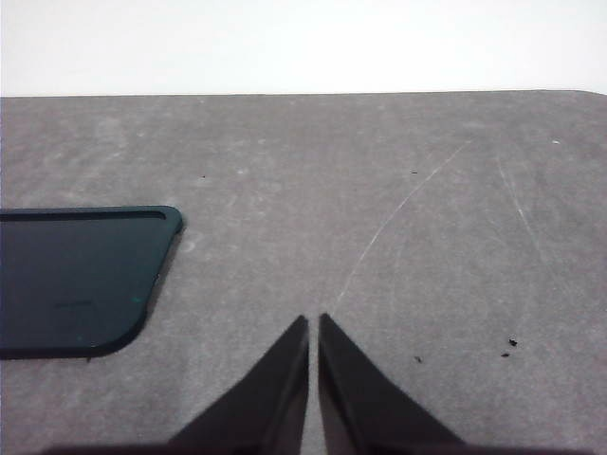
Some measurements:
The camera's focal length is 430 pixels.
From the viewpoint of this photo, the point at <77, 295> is 12 inches away.
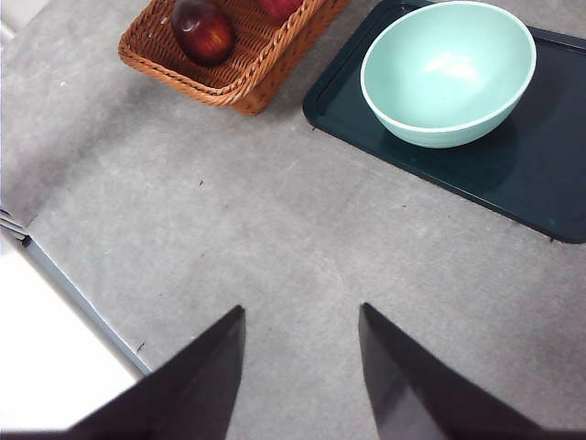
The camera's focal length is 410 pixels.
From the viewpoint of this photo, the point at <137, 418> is 3 inches away.
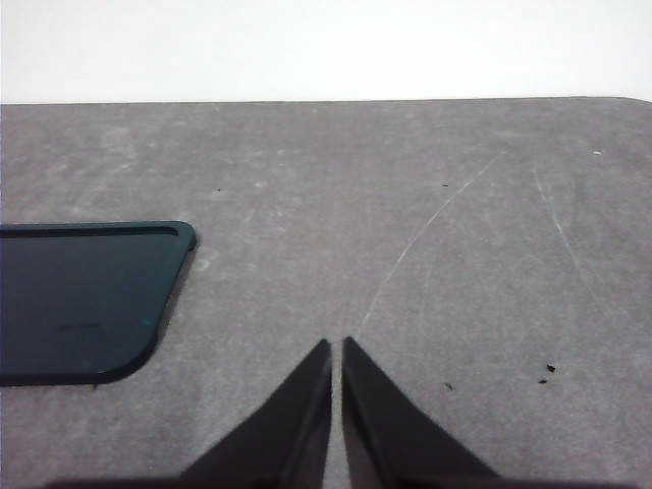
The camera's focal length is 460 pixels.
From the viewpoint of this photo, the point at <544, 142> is 22 inches away.
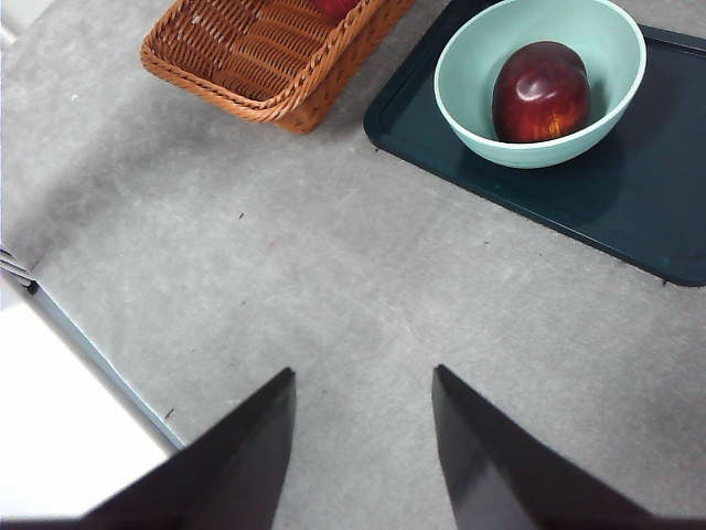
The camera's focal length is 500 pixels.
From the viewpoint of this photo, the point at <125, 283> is 16 inches away.
